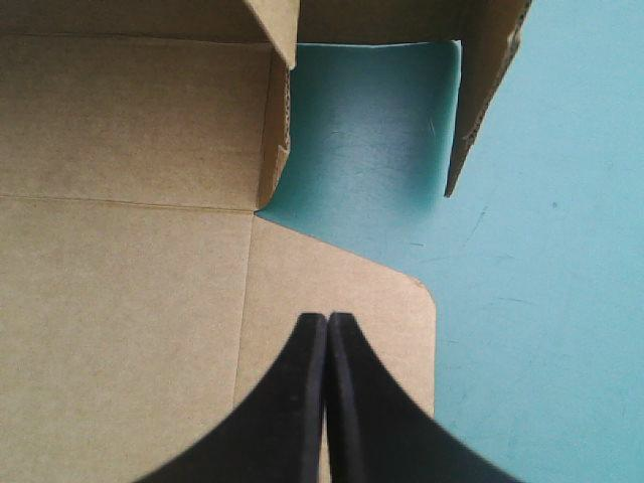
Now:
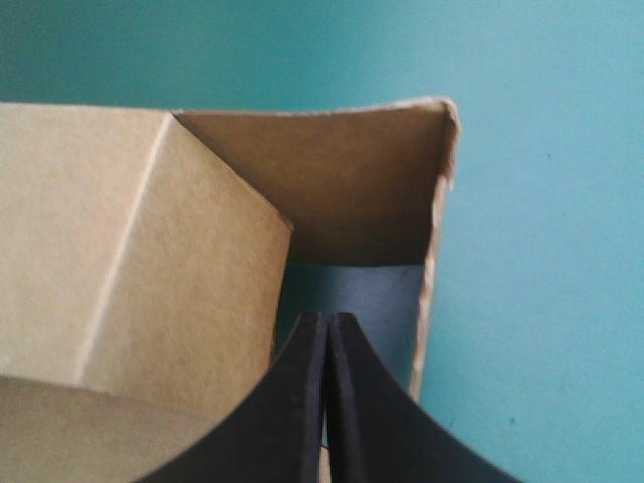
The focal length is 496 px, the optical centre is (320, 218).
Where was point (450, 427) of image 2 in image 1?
[481, 214]
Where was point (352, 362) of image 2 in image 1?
on the gripper
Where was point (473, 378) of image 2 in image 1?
[508, 161]
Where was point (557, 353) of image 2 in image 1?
[604, 131]
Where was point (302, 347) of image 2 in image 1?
on the gripper
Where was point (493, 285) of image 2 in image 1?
[531, 60]
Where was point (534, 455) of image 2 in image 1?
[579, 240]
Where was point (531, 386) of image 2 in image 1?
[575, 167]
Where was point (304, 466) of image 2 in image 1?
on the gripper
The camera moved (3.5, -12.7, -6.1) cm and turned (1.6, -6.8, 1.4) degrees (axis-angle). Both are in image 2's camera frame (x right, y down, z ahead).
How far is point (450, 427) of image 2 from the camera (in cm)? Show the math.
Same point in image 1: (481, 214)
Lens distortion: small
Without the rotation = (481, 214) rotated by (-1.6, 6.8, -1.4) degrees = (549, 223)
Parallax in y = 223 - 427 = -204 px
Pixels from centre = 223 - 218 = 5 px
Depth = (focal length * move down - pixels from centre * move ahead) / parallax = (496 * (-12.7) - 5 * (-6.1)) / (-204) = (-6299.2 - (-30.5)) / (-204) = -6268.7 / (-204) = 30.7 cm
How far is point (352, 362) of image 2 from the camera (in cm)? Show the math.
Same point in image 1: it moves with the camera, so can't triangulate
Depth by eye ~ 9.3 cm
